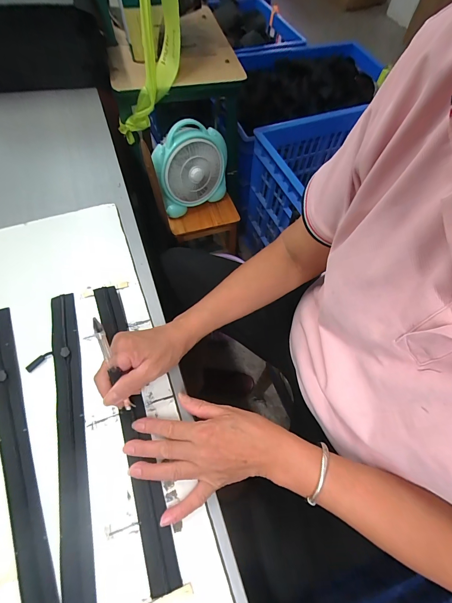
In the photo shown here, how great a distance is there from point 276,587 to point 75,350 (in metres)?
0.421

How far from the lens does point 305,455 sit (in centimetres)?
31.5

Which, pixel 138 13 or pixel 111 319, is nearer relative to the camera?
pixel 111 319

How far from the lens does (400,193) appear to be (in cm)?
21.8

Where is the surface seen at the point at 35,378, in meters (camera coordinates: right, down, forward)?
(-0.242, 0.098, 0.371)

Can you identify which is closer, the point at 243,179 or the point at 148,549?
the point at 148,549

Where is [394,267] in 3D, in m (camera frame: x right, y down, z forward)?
(0.135, -0.027, 0.236)

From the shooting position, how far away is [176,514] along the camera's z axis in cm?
30.2

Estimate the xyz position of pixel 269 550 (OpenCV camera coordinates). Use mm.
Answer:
(61, 353, 414)

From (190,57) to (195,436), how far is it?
90.2 centimetres

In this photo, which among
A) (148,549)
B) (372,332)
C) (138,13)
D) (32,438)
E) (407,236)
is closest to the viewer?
(407,236)

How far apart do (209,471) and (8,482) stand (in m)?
0.222

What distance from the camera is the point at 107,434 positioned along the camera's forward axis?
348 mm

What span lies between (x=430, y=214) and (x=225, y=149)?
2.424 feet

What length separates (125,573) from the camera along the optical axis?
290 mm

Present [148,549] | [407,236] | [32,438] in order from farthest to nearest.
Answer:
[32,438], [148,549], [407,236]

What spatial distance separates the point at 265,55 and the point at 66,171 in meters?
1.214

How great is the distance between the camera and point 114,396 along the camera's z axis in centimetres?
31.9

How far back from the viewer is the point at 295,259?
41.1 centimetres

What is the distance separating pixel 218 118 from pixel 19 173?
84.6 cm

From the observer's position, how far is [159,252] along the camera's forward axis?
57.9 cm

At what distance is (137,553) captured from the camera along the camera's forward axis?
0.975 ft

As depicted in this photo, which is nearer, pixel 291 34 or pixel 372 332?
pixel 372 332
